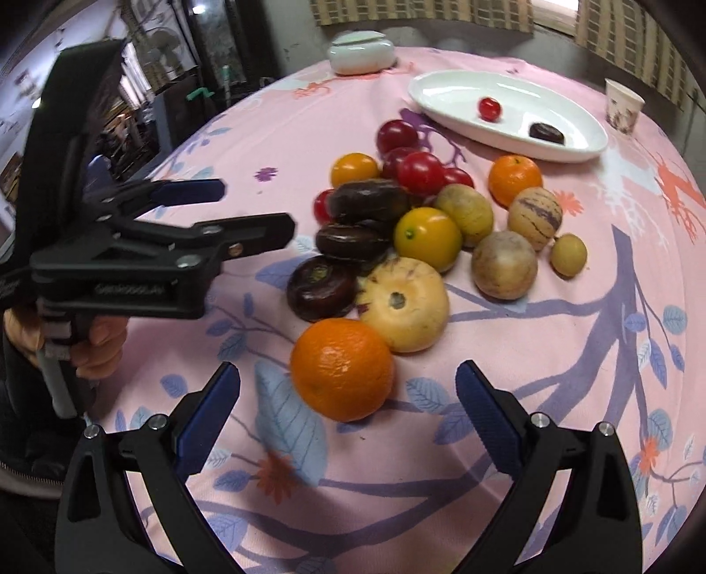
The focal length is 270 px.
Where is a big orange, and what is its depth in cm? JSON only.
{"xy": [342, 368], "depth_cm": 10.0}
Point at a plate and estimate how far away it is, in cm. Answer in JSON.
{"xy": [449, 94], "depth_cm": 28.2}
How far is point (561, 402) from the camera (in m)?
0.099
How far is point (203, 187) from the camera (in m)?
0.173
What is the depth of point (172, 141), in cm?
137.2
